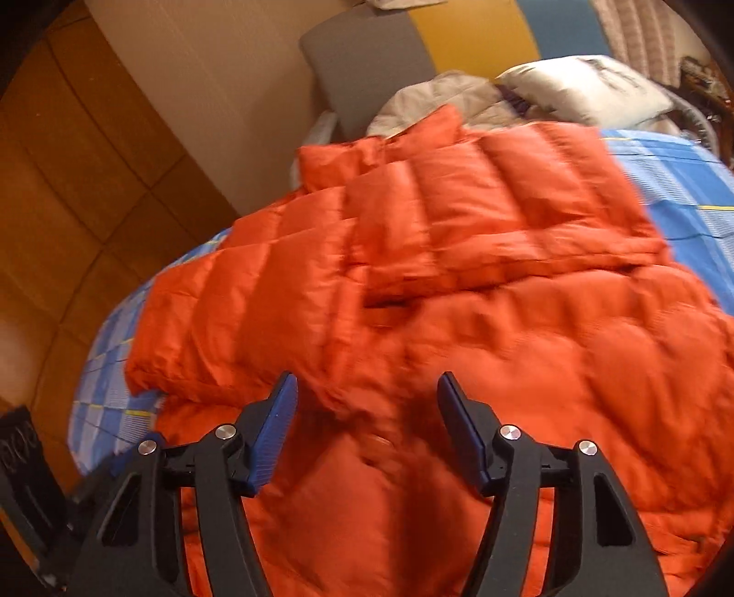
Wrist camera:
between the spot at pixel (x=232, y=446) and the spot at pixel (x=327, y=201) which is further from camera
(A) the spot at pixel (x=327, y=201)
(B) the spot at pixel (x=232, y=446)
(A) the spot at pixel (x=327, y=201)

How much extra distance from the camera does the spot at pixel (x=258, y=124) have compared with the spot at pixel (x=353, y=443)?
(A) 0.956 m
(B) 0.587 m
(A) 0.956 m

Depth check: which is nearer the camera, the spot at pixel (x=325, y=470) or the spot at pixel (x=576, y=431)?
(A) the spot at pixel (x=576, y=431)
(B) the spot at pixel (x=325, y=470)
(A) the spot at pixel (x=576, y=431)

